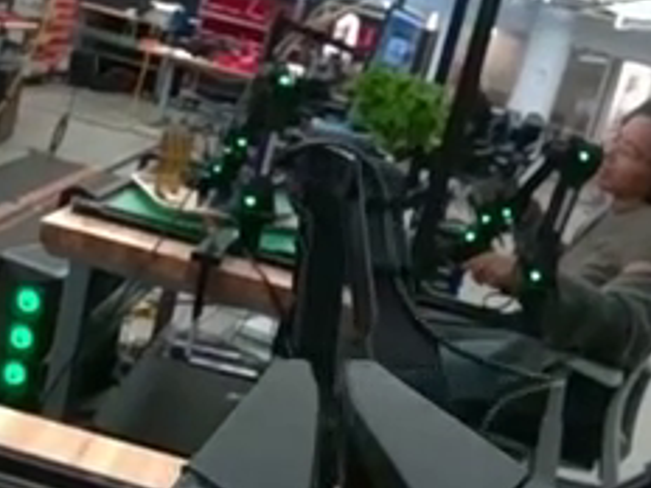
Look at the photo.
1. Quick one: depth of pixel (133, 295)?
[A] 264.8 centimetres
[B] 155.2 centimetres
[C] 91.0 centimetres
A
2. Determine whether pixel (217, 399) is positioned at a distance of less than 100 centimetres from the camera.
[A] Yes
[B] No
B
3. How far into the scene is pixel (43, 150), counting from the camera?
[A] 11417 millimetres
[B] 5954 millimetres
B
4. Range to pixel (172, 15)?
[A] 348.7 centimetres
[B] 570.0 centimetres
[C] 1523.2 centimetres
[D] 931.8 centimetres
B
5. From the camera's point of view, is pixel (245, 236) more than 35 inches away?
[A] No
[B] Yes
B
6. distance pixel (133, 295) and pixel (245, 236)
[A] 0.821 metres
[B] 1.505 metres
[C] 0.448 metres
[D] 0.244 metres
A
